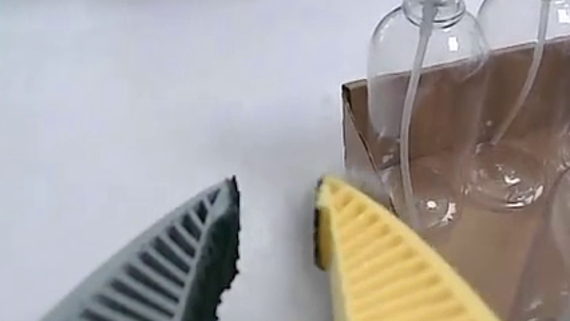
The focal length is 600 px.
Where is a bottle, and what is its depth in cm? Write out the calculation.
Location: (430, 32)
Endpoints: (376, 28), (484, 42)
Span in the image = √((484 - 376)² + (42 - 28)²) = 109 px
True span ≈ 3.9 cm
Depth = focal length × true span / span in the image = 600 × 3.9 / 109 = 21.5 cm
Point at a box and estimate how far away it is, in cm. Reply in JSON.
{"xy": [489, 242], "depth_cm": 24.5}
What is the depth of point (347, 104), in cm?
24.6
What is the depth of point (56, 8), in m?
0.42
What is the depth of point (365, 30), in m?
0.37
